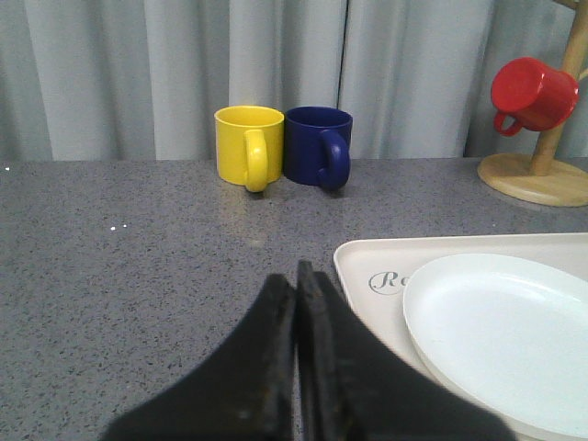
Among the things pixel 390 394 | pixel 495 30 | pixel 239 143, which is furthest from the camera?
pixel 495 30

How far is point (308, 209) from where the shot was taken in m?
0.53

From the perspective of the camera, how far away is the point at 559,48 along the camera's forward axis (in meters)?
0.63

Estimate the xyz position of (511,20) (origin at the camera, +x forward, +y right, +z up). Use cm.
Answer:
(63.0, 30.0, 24.9)

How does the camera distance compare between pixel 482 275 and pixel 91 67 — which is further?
pixel 91 67

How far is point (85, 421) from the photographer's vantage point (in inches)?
10.95

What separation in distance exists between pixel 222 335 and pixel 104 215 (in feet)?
0.78

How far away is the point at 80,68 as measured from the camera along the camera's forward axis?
0.58m

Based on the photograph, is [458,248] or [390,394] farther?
[458,248]

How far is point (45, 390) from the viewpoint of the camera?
0.30 meters

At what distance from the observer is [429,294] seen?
0.39 m

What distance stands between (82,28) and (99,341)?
40.8 centimetres

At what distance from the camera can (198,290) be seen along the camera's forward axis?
1.284 ft

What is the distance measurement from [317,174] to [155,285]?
26.2cm

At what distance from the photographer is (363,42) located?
59.5cm

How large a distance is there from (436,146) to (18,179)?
577 mm

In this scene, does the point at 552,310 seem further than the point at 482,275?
No

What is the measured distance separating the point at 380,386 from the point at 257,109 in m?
0.57

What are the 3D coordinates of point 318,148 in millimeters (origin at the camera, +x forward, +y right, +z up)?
(561, 29, 64)

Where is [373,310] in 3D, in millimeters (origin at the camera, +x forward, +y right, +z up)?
(376, 66, -92)

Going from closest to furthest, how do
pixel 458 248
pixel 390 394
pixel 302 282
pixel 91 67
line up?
pixel 390 394
pixel 302 282
pixel 458 248
pixel 91 67

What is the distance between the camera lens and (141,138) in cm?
66.1

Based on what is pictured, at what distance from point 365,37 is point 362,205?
0.23 meters
